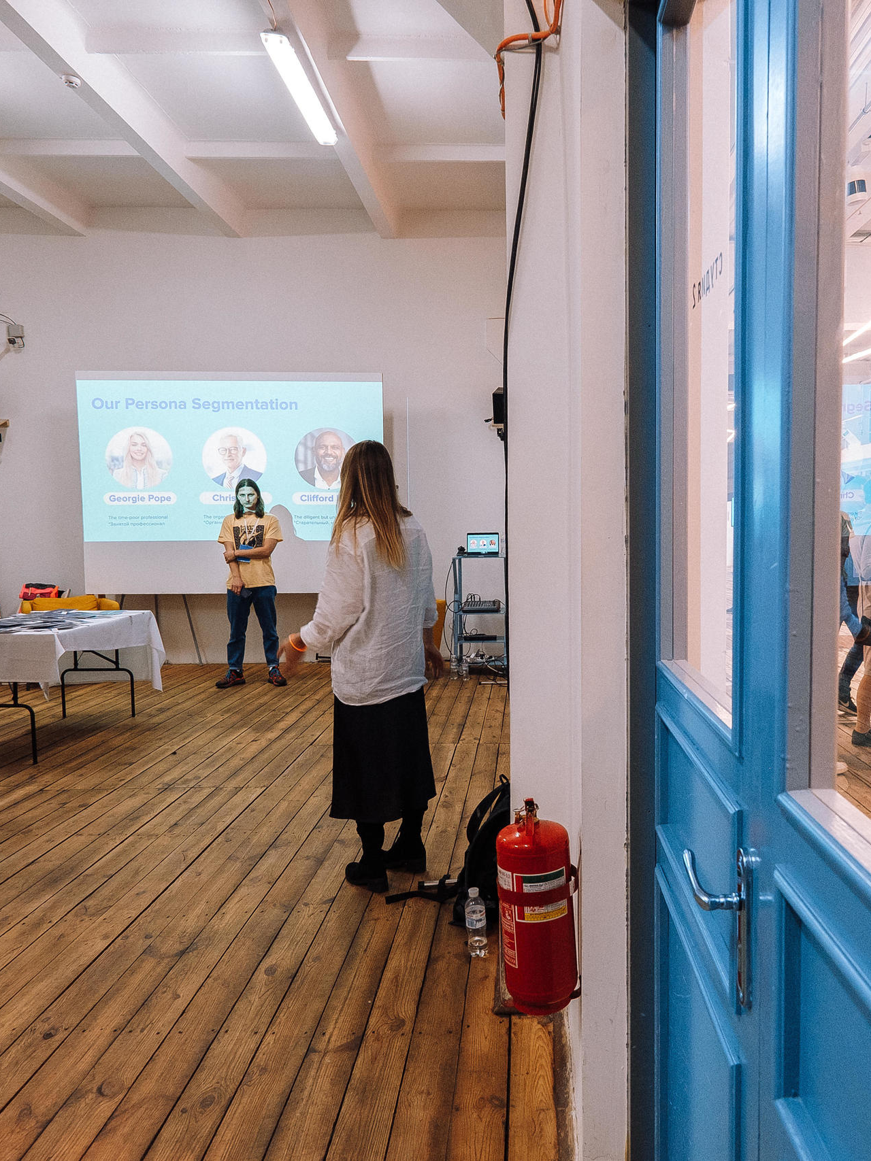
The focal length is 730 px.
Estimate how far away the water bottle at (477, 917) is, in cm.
239.2
